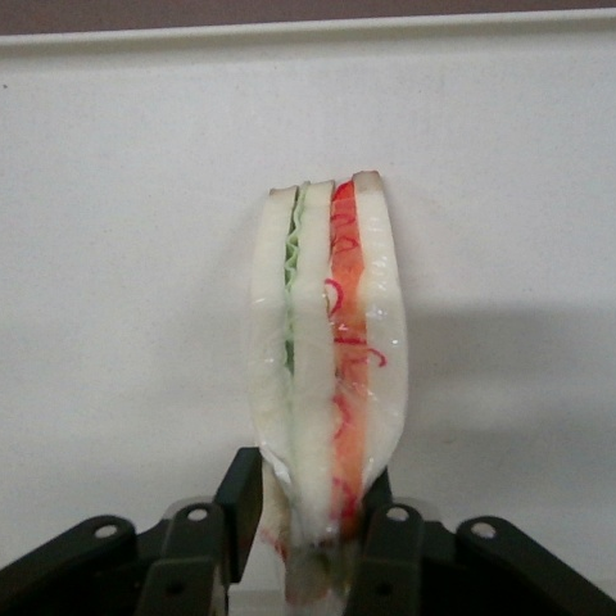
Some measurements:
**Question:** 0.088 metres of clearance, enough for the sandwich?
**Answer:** Yes.

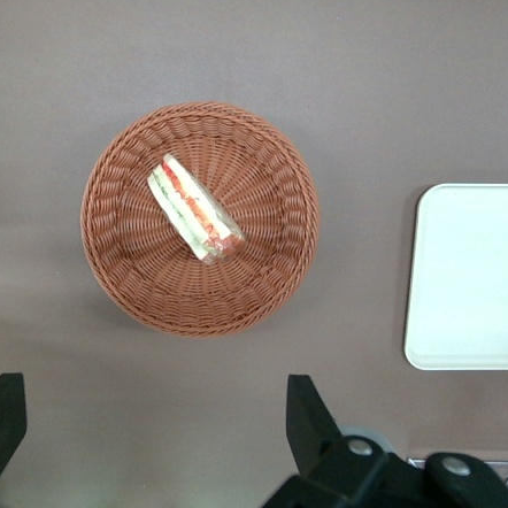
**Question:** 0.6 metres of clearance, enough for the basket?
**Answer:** Yes.

